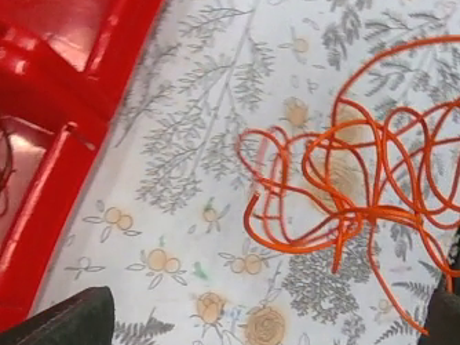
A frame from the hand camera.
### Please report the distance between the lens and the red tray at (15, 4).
It's about 29.9 centimetres away.

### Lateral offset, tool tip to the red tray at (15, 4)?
Close to 14.5 centimetres to the left.

